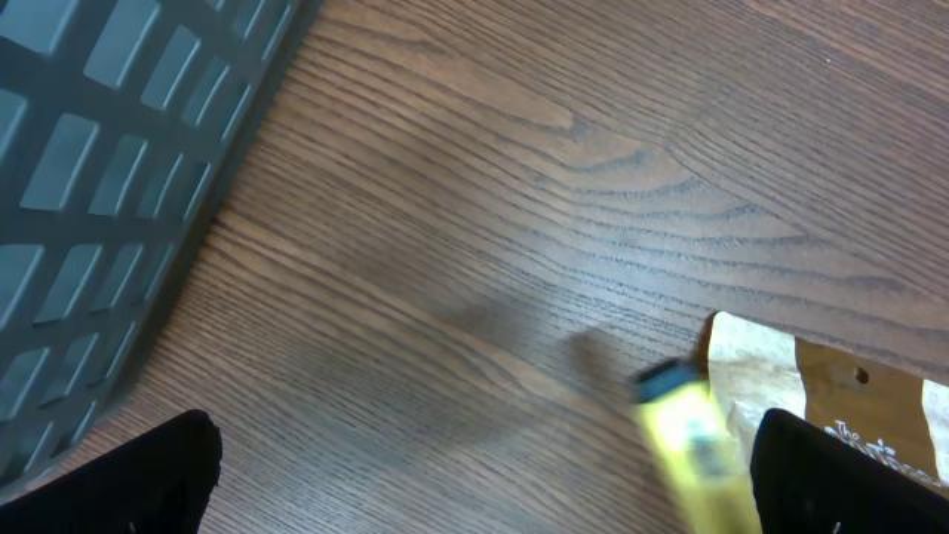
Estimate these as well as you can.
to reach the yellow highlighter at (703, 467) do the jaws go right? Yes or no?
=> yes
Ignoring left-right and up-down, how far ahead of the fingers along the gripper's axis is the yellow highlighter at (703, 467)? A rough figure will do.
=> 10 cm
